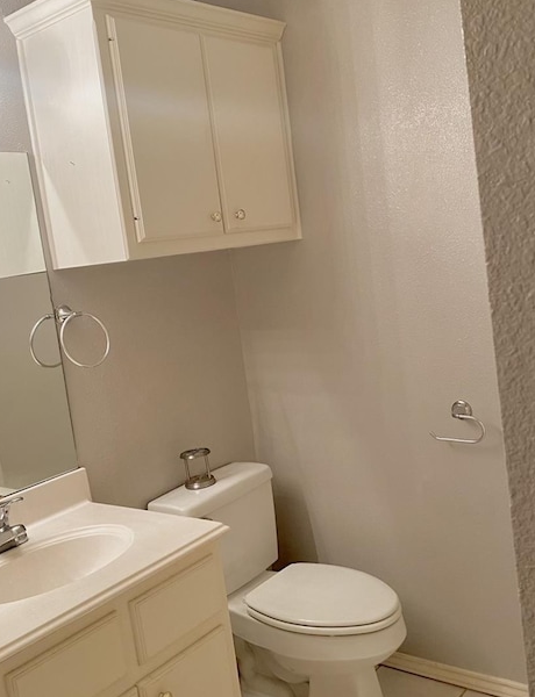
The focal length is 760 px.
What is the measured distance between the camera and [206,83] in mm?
2244

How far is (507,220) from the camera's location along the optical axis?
483 millimetres

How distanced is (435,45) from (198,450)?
4.72 feet

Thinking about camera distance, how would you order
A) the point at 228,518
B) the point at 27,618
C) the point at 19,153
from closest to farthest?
the point at 27,618
the point at 19,153
the point at 228,518

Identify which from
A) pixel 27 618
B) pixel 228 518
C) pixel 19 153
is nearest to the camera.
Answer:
pixel 27 618

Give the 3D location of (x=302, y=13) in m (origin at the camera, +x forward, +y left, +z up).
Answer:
(2.46, -0.11, 1.09)

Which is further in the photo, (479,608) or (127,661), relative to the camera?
(479,608)

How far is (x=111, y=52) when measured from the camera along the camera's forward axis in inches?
77.2

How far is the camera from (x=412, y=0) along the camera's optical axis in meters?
2.22

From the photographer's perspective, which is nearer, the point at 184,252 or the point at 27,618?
the point at 27,618

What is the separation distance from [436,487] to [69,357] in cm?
122

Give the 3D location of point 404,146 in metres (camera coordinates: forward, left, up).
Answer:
(2.32, -0.42, 0.62)

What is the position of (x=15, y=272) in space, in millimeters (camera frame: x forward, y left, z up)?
(2080, 697, 211)

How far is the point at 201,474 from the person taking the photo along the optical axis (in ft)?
8.39

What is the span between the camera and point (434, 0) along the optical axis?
2.18 meters

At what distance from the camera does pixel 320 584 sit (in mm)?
2313

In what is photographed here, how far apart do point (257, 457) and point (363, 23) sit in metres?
1.55

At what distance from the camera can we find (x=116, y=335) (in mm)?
2357

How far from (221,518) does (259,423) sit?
1.66 feet

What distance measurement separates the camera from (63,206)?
2.10m

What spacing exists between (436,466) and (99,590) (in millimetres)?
1248

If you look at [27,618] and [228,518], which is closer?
[27,618]

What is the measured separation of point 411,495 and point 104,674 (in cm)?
125
